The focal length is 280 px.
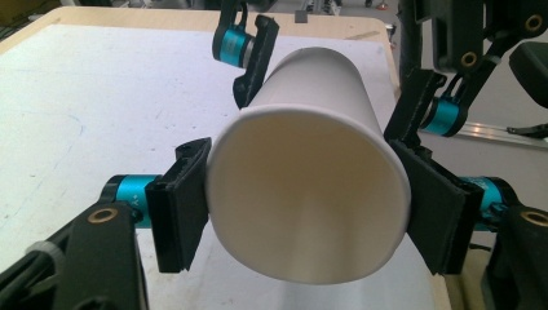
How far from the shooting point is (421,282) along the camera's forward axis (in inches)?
6.90

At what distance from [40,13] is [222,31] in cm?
264.9

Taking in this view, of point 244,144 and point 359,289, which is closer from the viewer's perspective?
point 244,144

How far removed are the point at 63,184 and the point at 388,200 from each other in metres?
0.26

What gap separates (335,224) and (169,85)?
0.28 m

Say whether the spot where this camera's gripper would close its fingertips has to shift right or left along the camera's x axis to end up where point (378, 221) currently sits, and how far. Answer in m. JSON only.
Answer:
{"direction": "right", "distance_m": 0.022}

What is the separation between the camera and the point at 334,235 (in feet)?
0.30

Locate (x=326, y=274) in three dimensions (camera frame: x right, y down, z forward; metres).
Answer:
(0.018, 0.040, 0.094)

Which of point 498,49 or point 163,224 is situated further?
point 498,49

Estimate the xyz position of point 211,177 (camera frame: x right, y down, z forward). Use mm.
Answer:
(-19, 7, 86)

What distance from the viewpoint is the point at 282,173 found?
86mm

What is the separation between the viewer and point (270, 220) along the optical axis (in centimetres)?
9.3

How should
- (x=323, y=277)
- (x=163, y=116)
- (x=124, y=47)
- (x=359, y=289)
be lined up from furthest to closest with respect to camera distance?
(x=124, y=47) → (x=163, y=116) → (x=359, y=289) → (x=323, y=277)

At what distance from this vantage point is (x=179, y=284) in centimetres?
17.8

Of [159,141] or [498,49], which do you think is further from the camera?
[159,141]

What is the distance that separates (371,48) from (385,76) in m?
0.07

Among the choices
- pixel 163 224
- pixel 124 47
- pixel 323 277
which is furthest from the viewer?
pixel 124 47

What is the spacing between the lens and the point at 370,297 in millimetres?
170

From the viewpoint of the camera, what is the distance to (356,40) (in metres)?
0.38

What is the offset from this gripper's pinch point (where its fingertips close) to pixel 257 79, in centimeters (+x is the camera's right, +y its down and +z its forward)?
(-1.6, -3.9, 0.5)

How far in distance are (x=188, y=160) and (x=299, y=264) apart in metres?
0.05

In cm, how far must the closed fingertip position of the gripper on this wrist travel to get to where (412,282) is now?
12.3

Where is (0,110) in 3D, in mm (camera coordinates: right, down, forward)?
(-293, -48, 298)

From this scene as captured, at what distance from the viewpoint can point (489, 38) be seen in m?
0.11

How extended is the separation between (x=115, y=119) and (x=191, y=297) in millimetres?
199

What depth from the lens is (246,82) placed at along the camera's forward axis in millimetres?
118

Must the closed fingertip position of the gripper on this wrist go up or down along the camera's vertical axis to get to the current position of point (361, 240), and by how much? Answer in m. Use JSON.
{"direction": "down", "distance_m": 0.020}
